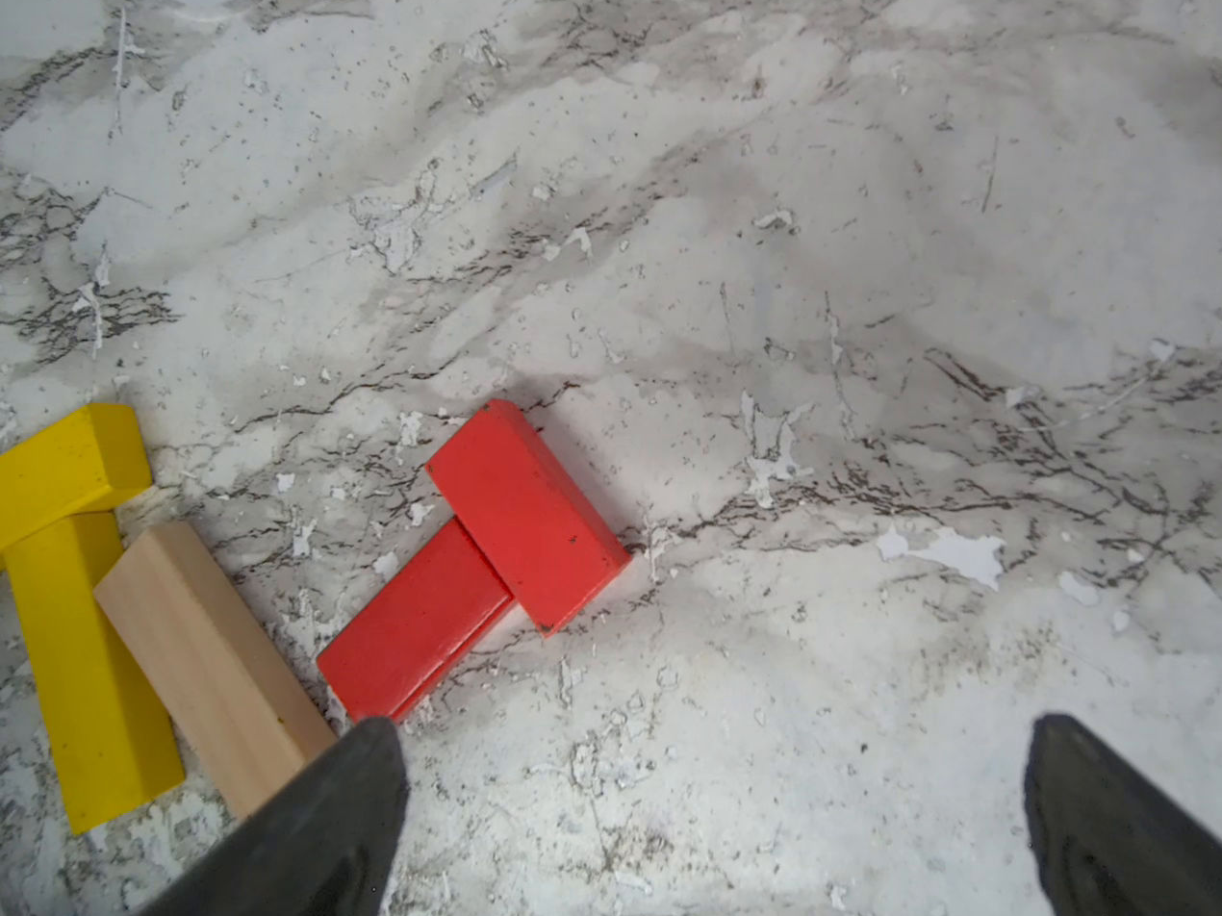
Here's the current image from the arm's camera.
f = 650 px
The physical width of the red block seen at (426, 618) comes out to 31 millimeters.
Tip to tip, the red block seen at (426, 618) measures about 60 millimeters.
The distance from the camera to the red block seen at (426, 618) is 191 millimeters.
